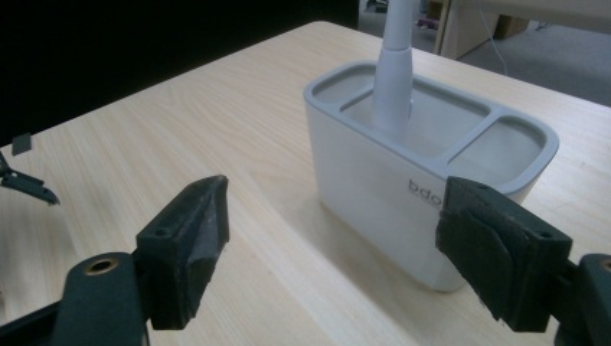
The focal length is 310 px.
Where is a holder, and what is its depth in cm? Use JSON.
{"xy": [402, 179], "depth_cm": 17.5}
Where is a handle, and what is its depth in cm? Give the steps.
Pixel: (395, 65)
Edge pixels: (377, 68), (411, 71)
Size in the image = √((411 - 377)² + (71 - 68)²) = 34 px
Real size ≈ 2.0 cm
Distance from the camera = focal length × real size / size in the image = 310 × 2.0 / 34 = 18.2 cm
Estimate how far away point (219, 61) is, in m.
0.530
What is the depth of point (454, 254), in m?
0.092
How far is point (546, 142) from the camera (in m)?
0.163
